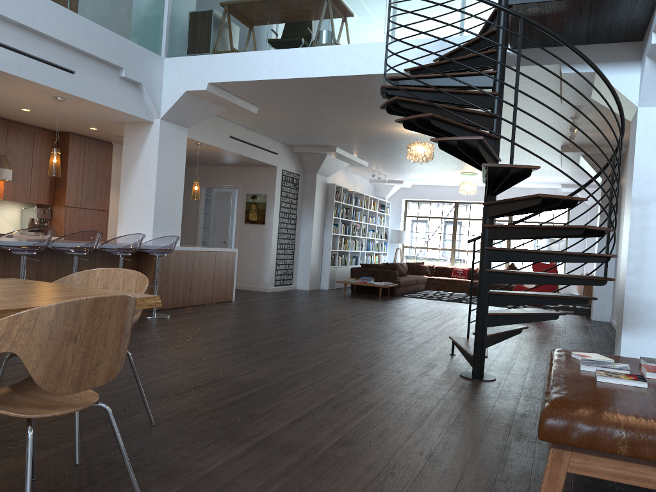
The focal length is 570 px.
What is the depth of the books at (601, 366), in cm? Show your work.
Opposite edges: (580, 364), (629, 367)
Actual span ≈ 27.8 cm
Span in the image = √((629 - 580)² + (367 - 364)²) = 49 px
Distance from the camera = focal length × actual span / span in the image = 570 × 27.8 / 49 = 323.4 cm
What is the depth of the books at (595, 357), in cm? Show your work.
Opposite edges: (571, 356), (612, 359)
Actual span ≈ 25.3 cm
Span in the image = √((612 - 571)² + (359 - 356)²) = 41 px
Distance from the camera = focal length × actual span / span in the image = 570 × 25.3 / 41 = 351.7 cm
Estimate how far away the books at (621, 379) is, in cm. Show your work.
Opposite edges: (595, 375), (646, 382)
Actual span ≈ 26.2 cm
Span in the image = √((646 - 595)² + (382 - 375)²) = 51 px
Distance from the camera = focal length × actual span / span in the image = 570 × 26.2 / 51 = 292.8 cm
